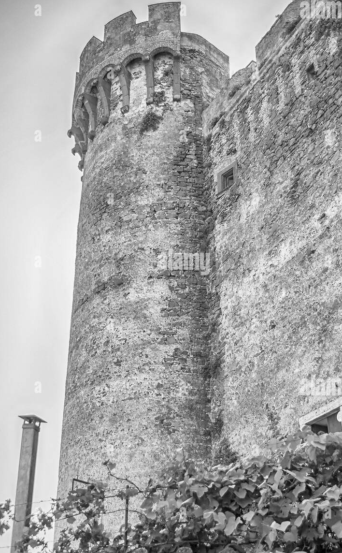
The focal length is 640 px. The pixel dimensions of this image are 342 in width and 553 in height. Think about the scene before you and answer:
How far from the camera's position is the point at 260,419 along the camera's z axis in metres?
8.71

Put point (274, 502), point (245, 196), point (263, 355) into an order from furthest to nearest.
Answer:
point (245, 196), point (263, 355), point (274, 502)

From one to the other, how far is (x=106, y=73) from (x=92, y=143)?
5.06ft

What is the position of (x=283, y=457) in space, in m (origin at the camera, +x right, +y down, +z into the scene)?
(0.81, 1.30, 4.53)

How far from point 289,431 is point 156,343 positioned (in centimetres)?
313

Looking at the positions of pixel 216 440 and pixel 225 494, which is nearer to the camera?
pixel 225 494

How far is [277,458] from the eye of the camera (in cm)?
509

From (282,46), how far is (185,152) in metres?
2.77

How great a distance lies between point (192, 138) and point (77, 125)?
3104mm

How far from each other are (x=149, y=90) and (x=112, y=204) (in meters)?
2.72

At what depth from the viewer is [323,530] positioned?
3.98 metres

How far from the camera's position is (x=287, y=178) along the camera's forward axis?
31.6ft

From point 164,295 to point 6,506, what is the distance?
5772mm

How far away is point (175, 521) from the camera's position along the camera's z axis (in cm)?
471

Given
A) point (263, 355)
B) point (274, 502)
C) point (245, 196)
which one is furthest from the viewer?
point (245, 196)

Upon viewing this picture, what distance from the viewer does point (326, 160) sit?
8.84 metres

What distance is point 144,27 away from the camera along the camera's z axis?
1377cm

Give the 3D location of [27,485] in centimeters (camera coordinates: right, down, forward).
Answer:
(-251, 365, 1113)

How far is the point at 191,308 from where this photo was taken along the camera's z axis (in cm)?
1090

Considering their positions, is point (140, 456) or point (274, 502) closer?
point (274, 502)

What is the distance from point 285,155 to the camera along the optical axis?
32.4ft

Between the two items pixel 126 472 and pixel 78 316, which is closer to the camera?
pixel 126 472

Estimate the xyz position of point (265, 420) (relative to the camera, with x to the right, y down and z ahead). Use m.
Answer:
(1.29, 1.96, 8.62)
